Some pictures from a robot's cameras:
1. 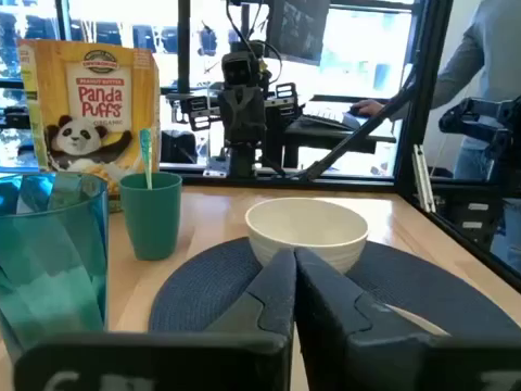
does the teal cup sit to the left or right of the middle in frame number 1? left
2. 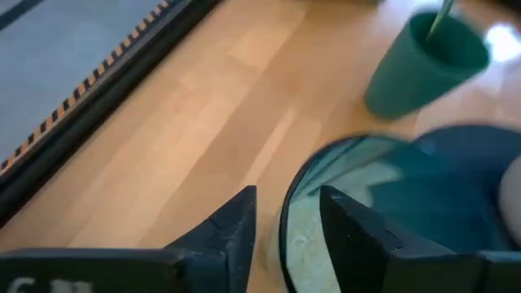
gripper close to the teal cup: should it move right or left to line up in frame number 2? right
